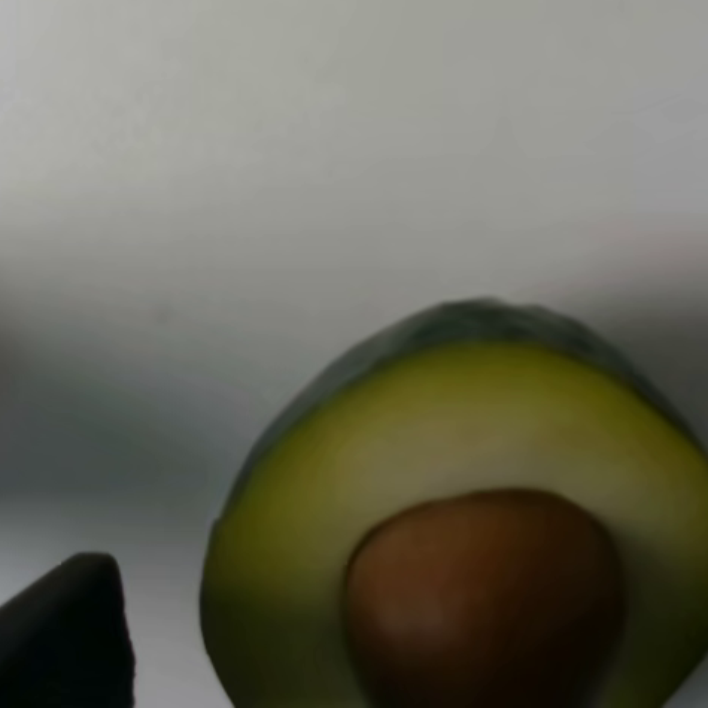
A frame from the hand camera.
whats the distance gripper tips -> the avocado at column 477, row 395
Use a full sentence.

The straight-line distance between the gripper tips and the avocado at column 477, row 395 is 2.9 centimetres.

